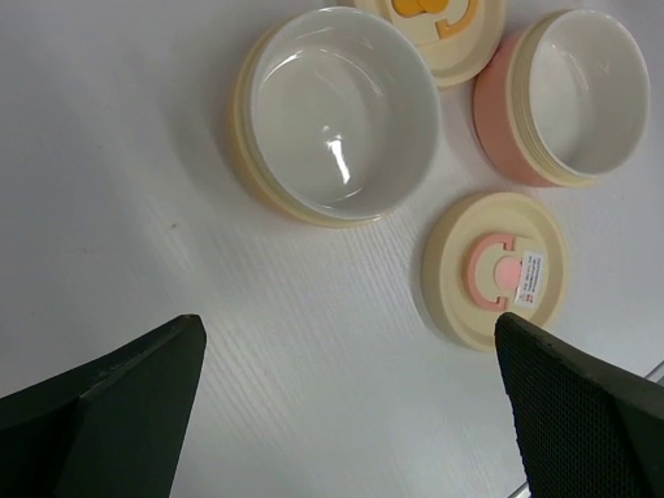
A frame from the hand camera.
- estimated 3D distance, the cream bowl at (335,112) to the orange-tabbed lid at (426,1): 9.3 centimeters
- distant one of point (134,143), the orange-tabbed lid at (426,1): the orange-tabbed lid at (426,1)
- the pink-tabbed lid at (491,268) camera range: 34.8 centimeters
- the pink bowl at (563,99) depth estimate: 37.3 centimeters
